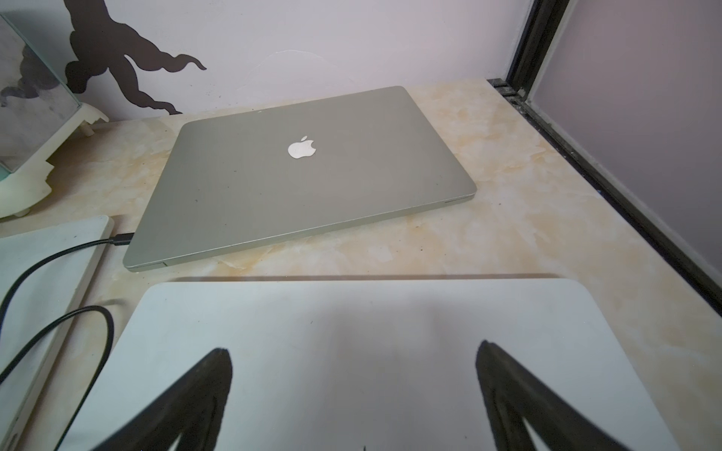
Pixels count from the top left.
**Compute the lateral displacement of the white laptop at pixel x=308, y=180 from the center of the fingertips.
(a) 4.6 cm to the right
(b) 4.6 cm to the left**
(b) 4.6 cm to the left

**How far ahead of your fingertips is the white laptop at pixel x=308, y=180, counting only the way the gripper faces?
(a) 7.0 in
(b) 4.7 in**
(a) 7.0 in

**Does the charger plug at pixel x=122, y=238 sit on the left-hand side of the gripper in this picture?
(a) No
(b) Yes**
(b) Yes

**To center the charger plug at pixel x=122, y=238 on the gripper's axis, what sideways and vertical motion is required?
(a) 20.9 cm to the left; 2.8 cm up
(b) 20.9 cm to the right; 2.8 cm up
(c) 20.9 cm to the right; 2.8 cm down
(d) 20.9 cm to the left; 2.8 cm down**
(d) 20.9 cm to the left; 2.8 cm down

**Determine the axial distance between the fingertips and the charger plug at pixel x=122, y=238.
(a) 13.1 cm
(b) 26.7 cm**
(a) 13.1 cm

